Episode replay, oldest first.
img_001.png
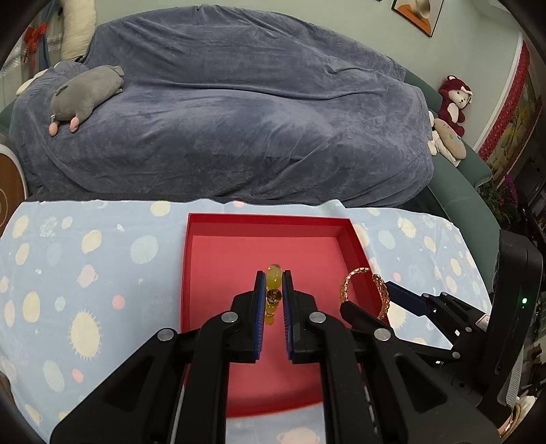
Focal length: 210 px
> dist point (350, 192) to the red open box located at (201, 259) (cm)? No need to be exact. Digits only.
81
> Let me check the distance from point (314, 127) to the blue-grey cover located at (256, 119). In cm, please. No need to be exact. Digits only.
23
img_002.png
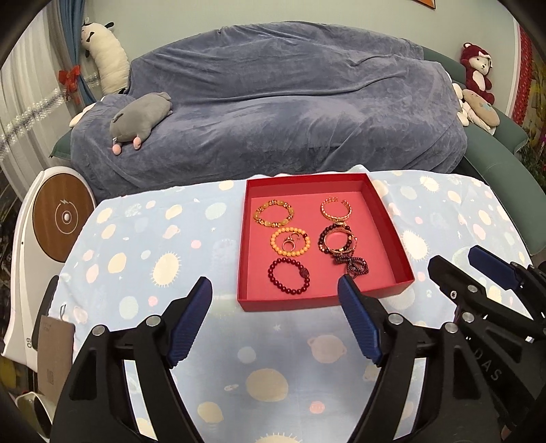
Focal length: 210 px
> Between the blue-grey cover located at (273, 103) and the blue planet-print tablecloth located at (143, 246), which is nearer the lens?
blue planet-print tablecloth
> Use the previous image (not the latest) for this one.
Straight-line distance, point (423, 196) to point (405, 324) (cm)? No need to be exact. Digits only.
105
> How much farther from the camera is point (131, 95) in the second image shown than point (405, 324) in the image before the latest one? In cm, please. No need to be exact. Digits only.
77
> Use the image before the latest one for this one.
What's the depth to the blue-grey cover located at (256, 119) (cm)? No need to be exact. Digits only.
69
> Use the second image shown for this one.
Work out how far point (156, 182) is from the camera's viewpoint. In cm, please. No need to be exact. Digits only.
88
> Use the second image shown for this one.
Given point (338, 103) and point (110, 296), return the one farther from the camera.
point (338, 103)
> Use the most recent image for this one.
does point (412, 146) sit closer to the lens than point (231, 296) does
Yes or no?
no
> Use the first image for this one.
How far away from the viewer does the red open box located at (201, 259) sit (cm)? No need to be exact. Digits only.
27
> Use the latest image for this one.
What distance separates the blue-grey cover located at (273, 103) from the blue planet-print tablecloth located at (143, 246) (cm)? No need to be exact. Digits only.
88
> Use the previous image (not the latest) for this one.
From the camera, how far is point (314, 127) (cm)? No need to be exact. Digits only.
76
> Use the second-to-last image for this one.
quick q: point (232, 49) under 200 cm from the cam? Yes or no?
yes
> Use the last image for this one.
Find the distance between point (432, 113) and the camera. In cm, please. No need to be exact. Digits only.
80
